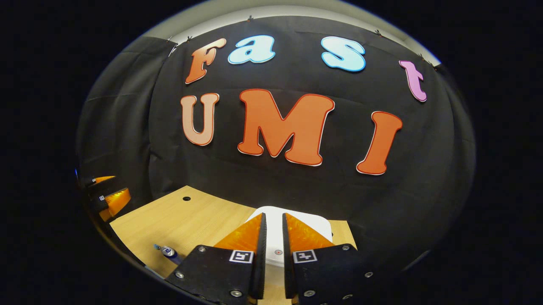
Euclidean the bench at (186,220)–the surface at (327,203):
69.7 centimetres.
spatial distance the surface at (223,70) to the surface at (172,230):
89.2 centimetres.
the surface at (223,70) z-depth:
48.1 centimetres.
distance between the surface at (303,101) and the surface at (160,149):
91.0 centimetres.
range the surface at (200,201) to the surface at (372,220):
100.6 centimetres.
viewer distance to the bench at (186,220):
51.4 centimetres.
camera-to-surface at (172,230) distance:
40.3 centimetres.
